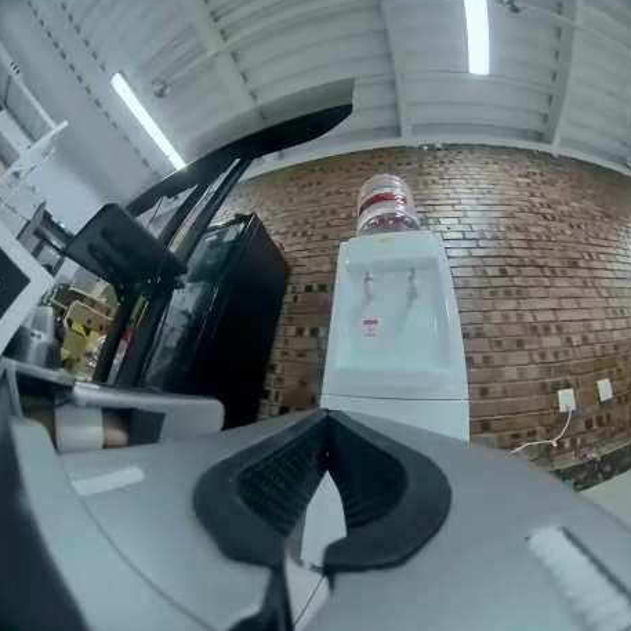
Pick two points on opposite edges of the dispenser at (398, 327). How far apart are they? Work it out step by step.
True size: about 29.1 cm
Opposite edges: (331, 320), (461, 335)
Size in pixels = sqrt((461 - 331)^2 + (335 - 320)^2) = 131 px
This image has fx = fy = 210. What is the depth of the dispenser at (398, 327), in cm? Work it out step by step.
Depth = focal length * true size / size in pixels = 210 * 29.1 / 131 = 46.6 cm
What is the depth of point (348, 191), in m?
1.326
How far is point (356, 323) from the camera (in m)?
0.501
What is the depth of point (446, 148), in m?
1.341
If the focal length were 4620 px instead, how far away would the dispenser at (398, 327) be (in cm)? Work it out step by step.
Depth = focal length * true size / size in pixels = 4620 * 29.1 / 131 = 1026.3 cm
